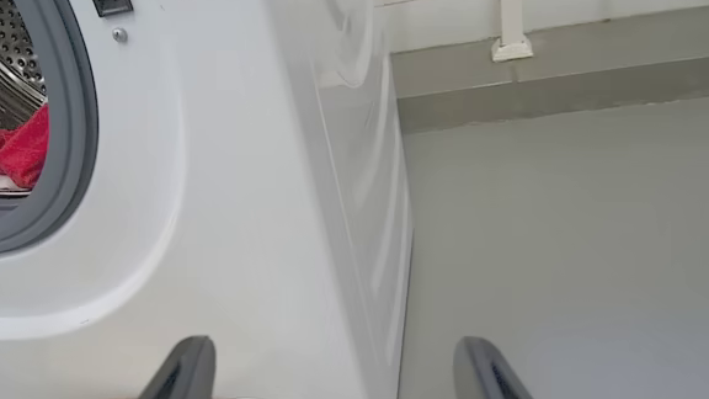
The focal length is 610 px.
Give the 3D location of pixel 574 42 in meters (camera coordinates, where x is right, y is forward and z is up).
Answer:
(0.424, 1.236, 0.300)

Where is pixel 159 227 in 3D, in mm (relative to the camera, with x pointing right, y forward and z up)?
(-144, 437, -21)

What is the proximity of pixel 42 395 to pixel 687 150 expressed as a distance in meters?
0.95

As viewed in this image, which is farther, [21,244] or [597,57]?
[597,57]

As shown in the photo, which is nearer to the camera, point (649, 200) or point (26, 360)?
point (26, 360)

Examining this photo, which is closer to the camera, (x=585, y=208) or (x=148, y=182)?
(x=148, y=182)

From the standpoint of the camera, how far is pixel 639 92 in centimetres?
113.2

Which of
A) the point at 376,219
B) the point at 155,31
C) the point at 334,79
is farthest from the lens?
the point at 376,219

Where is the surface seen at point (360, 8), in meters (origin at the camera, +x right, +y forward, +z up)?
(0.004, 0.584, 0.176)

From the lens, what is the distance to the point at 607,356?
2.148ft

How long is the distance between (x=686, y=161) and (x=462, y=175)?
12.92 inches

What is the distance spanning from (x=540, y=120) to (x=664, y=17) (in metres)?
0.36

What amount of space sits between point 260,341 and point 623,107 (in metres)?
0.90

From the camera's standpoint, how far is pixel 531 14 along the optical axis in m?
1.30

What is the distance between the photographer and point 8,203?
0.50 meters

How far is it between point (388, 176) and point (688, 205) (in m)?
0.45

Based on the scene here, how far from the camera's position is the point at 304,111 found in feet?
1.23

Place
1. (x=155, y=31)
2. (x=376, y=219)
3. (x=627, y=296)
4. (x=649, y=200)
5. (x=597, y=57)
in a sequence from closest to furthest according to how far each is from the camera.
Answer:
1. (x=155, y=31)
2. (x=376, y=219)
3. (x=627, y=296)
4. (x=649, y=200)
5. (x=597, y=57)

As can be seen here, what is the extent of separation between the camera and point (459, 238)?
88.4cm

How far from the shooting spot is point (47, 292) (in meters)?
0.49

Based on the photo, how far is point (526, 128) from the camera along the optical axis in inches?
44.17

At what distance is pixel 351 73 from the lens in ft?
1.71

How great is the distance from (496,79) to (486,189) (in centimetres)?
28.3
